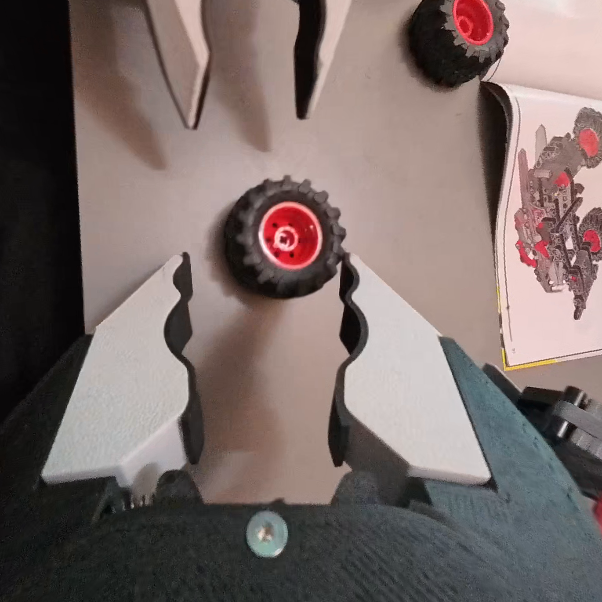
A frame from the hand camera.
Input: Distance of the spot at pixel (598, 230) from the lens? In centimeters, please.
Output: Around 28.4 cm.
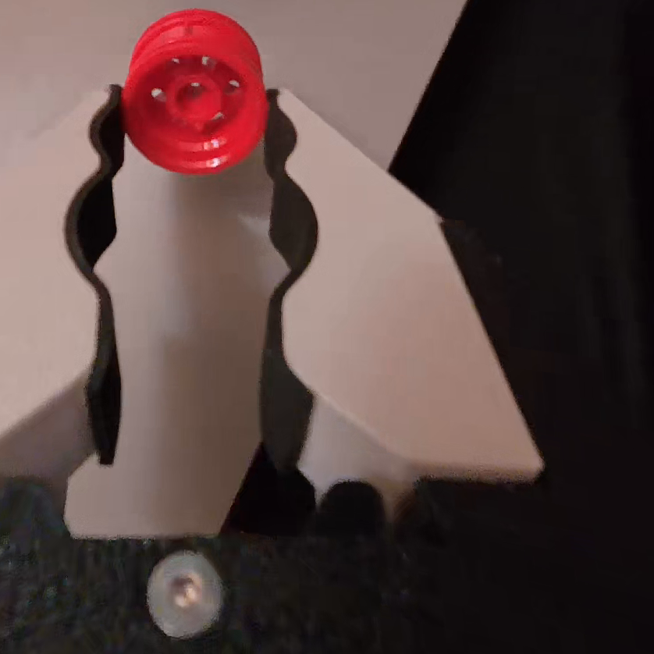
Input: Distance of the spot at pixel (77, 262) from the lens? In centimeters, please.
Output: Around 8.3 cm.
